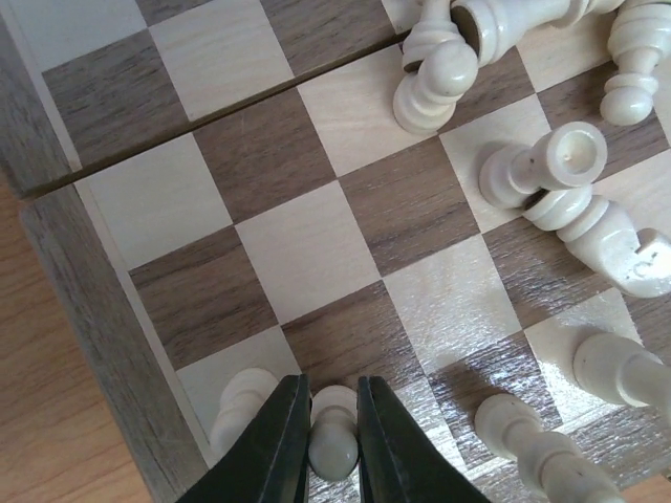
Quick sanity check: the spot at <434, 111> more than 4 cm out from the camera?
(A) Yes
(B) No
A
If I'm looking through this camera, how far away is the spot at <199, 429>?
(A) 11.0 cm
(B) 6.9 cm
A
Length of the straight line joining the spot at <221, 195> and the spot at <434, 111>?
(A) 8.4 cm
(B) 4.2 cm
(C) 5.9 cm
C
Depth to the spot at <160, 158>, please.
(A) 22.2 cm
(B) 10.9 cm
B
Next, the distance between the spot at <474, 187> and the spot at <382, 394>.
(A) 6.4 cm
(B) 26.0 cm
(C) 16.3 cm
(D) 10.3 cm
A
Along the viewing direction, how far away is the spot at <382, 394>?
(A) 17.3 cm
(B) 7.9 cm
B
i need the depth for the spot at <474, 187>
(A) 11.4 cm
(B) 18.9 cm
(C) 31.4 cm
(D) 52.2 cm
A
